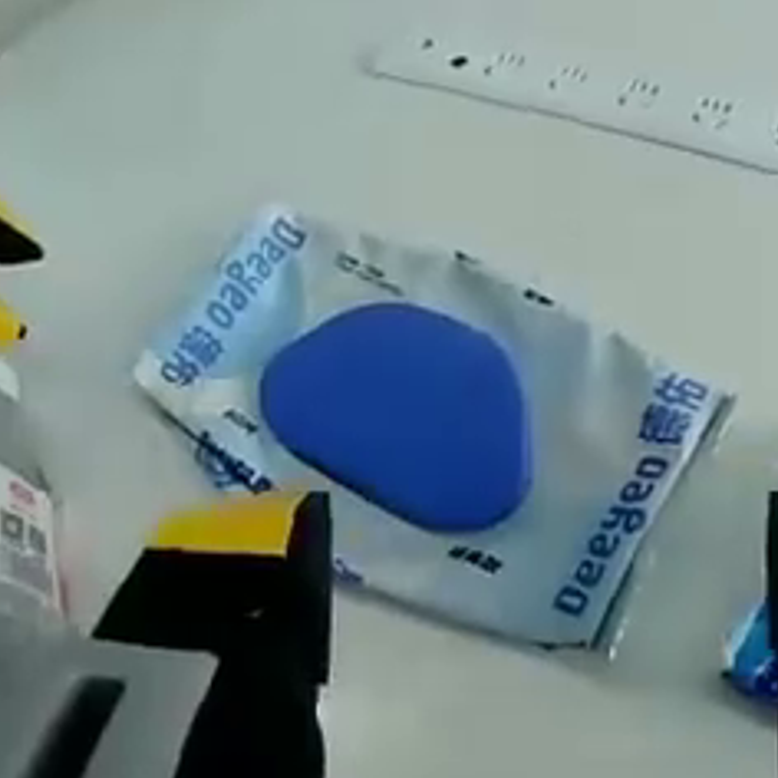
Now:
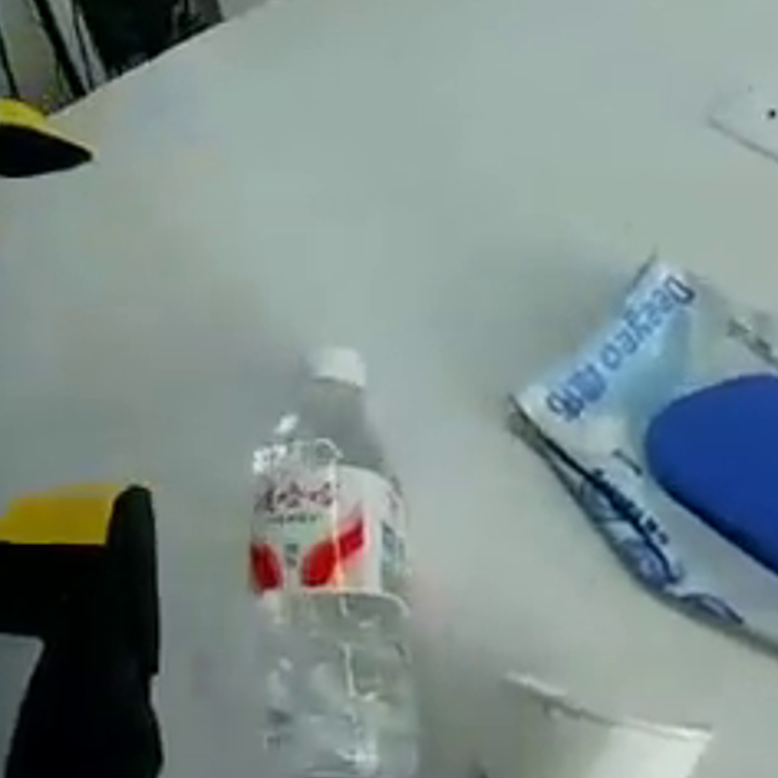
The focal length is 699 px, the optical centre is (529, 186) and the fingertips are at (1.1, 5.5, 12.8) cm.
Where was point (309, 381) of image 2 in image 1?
out of view
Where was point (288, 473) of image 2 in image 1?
out of view
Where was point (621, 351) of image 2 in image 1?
[230, 307]
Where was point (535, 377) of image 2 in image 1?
[148, 348]
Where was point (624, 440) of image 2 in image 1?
[239, 399]
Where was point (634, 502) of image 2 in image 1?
[244, 461]
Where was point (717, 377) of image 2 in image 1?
[327, 315]
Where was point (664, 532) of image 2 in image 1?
[278, 489]
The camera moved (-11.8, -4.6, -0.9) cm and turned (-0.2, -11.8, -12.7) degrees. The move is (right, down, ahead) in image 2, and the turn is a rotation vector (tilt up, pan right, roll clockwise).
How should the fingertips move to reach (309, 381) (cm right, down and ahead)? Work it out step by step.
Same point in image 1: out of view, so can't triangulate
Depth by eye ≈ 27.8 cm
Right of the camera ≈ -9.3 cm
Down from the camera ≈ 8.3 cm
From the fingertips = (right, down, depth) - fingertips = (-9.3, 8.3, 27.8) - (1.1, 5.5, 12.8) = (-10.4, 2.8, 15.0) cm
Between the fingers? no
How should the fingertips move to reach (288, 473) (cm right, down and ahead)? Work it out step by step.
Same point in image 1: out of view, so can't triangulate
Depth by eye ≈ 23.0 cm
Right of the camera ≈ -8.9 cm
Down from the camera ≈ 10.5 cm
From the fingertips = (right, down, depth) - fingertips = (-8.9, 10.5, 23.0) - (1.1, 5.5, 12.8) = (-10.0, 5.0, 10.2) cm
Between the fingers? no
